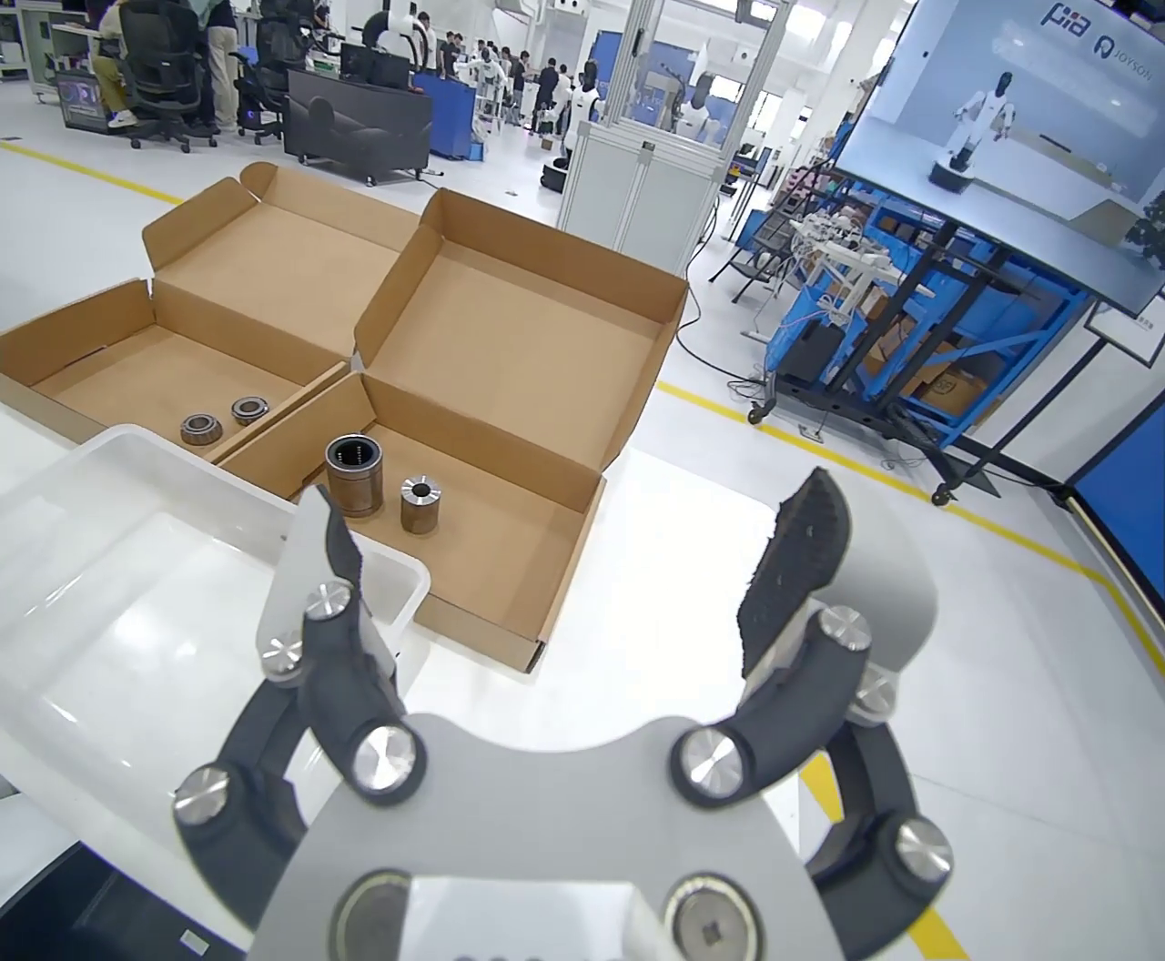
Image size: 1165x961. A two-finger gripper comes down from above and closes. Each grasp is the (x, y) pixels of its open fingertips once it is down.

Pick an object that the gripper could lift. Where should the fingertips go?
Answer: [[390, 510], [449, 510]]

